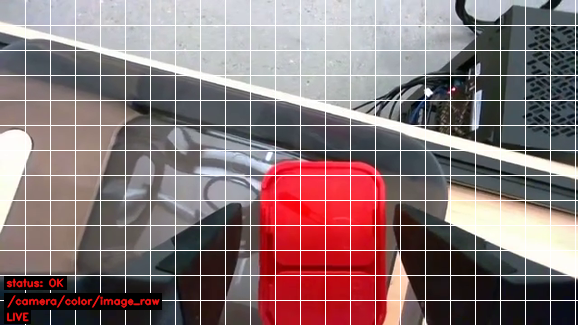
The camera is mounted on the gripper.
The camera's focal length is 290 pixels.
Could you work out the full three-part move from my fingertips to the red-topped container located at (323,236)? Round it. right 0 centimeters, down 0 centimeters, back 1 centimeter
